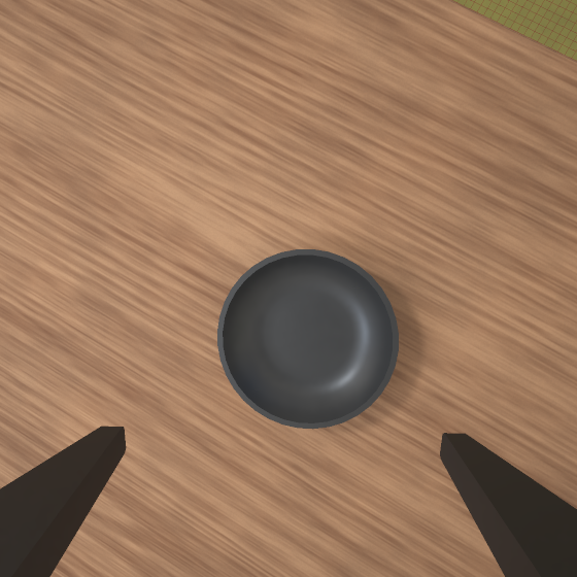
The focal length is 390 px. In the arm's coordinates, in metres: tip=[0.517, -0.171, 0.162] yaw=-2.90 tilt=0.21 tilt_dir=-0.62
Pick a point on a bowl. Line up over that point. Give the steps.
Bowl: pixel (308, 338)
Where the gripper would land: (317, 336)
Offset right in the picture ~ -0.005 m
Offset up in the picture ~ -0.002 m
Picture right, in the arm's axes = (cos(yaw), sin(yaw)) = (cos(-2.90), sin(-2.90)) = (-0.971, -0.239)
Picture up, in the arm's axes = (-sin(yaw), cos(yaw)) = (0.239, -0.971)
Move = offset right * picture right + offset up * picture up = -0.005 * (-0.971, -0.239) + (-0.002) * (0.239, -0.971) = (0.004, 0.003) m
New position = tip + move = (0.517, -0.171) + (0.004, 0.003) = (0.521, -0.168) m
Distance to move = sqrt(0.004**2 + 0.003**2) = 0.005 m
Lined up already (within 0.02 m)? 0.005 < 0.02, so yes
